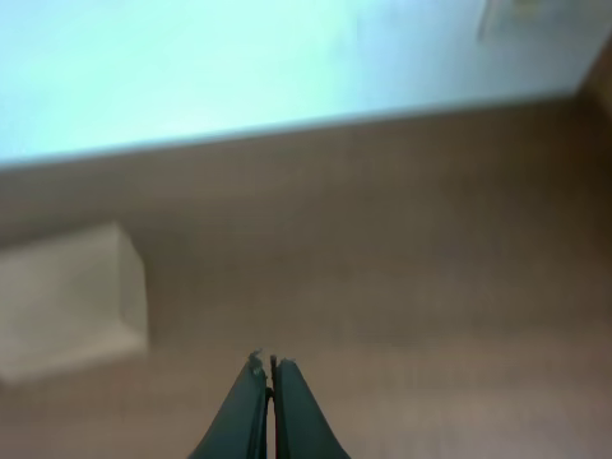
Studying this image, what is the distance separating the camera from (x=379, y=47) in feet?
2.168

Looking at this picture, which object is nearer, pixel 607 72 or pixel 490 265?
pixel 490 265

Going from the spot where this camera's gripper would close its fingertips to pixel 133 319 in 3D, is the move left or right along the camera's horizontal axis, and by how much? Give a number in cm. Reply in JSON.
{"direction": "left", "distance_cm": 20.5}

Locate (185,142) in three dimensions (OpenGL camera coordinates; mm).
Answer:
(-221, 160, -740)

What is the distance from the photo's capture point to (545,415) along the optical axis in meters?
0.477

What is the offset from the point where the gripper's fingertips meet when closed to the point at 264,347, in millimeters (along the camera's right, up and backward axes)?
(-45, -116, -432)

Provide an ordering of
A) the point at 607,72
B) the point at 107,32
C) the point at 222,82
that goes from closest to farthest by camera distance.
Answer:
the point at 107,32 → the point at 222,82 → the point at 607,72

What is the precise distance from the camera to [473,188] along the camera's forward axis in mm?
657

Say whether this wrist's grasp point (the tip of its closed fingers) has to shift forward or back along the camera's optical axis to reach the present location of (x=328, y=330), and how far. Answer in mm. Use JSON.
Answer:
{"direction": "forward", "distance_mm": 442}

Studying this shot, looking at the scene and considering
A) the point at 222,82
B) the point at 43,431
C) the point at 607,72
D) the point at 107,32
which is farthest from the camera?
the point at 607,72

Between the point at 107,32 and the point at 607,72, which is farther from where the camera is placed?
the point at 607,72

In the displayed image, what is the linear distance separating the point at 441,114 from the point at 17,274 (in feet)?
2.309

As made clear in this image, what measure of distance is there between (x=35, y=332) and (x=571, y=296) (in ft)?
2.141

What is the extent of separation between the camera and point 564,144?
27.47 inches

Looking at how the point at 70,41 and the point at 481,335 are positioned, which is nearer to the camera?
the point at 481,335

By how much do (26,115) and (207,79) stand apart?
0.328 m

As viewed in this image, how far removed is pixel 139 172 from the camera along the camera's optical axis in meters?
0.705

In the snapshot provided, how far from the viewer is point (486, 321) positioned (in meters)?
0.538

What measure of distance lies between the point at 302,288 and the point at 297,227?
0.335 ft

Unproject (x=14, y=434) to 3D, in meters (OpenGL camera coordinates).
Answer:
(-0.355, -0.250, -0.473)

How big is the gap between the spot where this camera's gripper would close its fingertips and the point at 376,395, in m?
0.437

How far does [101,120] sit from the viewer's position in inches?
27.86

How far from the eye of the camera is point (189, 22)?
1.918ft

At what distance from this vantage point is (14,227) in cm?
64.8

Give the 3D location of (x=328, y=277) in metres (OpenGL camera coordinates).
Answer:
(0.030, -0.066, -0.579)

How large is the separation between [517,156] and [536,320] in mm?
281

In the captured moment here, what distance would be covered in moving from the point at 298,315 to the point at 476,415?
0.232 metres
